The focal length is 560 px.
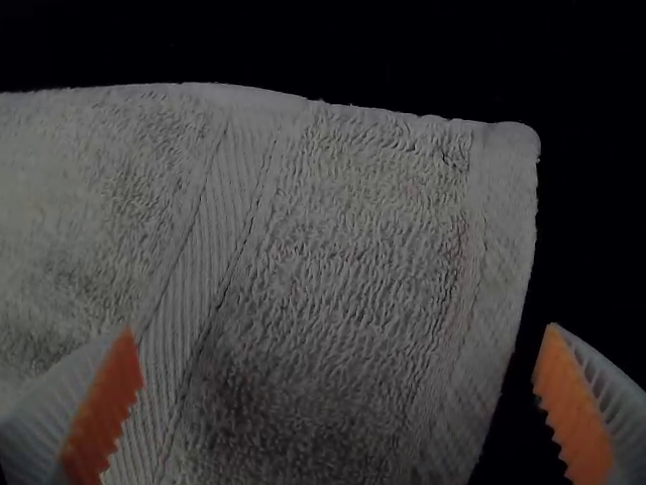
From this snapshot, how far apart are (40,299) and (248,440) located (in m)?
0.08

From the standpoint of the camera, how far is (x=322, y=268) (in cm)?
12.9

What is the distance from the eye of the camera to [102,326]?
138 millimetres

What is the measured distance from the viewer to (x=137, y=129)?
15.4 cm

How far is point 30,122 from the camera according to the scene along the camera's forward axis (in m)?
0.17

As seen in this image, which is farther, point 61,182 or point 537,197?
point 61,182

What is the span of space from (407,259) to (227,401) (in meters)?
0.05

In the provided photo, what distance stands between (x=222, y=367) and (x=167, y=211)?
45 millimetres

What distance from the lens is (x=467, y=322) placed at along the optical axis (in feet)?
0.39

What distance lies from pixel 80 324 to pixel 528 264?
117mm

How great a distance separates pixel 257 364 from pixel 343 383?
0.02 m

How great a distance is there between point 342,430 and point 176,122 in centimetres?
9.6

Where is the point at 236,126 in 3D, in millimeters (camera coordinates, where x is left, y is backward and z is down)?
(25, -146, -34)

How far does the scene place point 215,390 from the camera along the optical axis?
126 millimetres

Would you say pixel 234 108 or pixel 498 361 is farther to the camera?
pixel 234 108

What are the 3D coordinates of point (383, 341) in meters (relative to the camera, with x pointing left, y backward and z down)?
(-0.012, -0.121, 0.019)

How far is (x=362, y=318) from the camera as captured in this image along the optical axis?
0.405ft

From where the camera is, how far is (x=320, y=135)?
5.47 inches

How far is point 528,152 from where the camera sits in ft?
0.41

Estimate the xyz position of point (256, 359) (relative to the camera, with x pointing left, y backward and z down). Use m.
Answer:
(0.017, -0.126, 0.024)
